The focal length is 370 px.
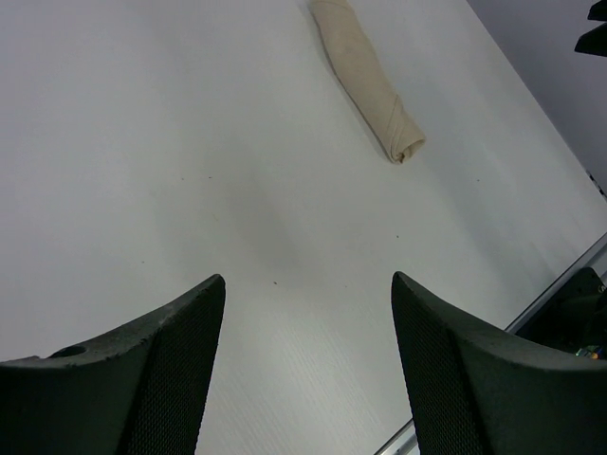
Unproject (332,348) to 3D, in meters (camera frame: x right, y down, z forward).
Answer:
(0.026, 0.130, 0.404)

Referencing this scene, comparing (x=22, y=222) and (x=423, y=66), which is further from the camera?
(x=423, y=66)

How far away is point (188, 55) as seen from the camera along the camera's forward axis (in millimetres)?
443

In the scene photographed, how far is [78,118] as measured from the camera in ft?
1.252

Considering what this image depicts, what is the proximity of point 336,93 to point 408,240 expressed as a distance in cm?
21.7

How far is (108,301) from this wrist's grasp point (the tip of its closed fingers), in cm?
27.5

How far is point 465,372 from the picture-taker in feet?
0.252

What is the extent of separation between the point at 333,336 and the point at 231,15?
0.421m

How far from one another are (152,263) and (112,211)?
0.213 ft

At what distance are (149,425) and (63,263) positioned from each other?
1.069ft

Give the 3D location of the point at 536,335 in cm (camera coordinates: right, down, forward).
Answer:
(29.8, 13.9, 48.3)

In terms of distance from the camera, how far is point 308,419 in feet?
1.230

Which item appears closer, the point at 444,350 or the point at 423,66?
the point at 444,350

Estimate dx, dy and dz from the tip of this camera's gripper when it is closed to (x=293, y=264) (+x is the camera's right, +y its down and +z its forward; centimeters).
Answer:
(-1.5, 2.1, 26.5)

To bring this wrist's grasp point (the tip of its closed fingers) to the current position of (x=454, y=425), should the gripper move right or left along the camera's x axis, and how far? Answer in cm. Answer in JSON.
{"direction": "right", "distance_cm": 3.4}

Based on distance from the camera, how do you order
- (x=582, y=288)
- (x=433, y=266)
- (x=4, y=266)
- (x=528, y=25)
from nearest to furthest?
1. (x=4, y=266)
2. (x=433, y=266)
3. (x=582, y=288)
4. (x=528, y=25)

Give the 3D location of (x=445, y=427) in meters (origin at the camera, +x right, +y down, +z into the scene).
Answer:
(0.033, 0.048, 0.089)

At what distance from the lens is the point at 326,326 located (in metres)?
0.408

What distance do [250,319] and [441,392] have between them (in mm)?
312

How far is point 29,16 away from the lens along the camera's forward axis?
394 millimetres

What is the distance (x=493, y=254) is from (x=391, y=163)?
0.624ft

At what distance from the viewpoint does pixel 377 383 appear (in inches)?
16.07

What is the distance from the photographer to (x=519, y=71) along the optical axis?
67.3cm

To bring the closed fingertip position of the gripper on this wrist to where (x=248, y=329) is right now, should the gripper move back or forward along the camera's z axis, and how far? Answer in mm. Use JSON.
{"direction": "forward", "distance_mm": 232}

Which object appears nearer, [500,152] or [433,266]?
[433,266]

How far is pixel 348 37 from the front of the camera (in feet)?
1.592

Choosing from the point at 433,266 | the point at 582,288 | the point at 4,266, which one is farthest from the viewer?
the point at 582,288
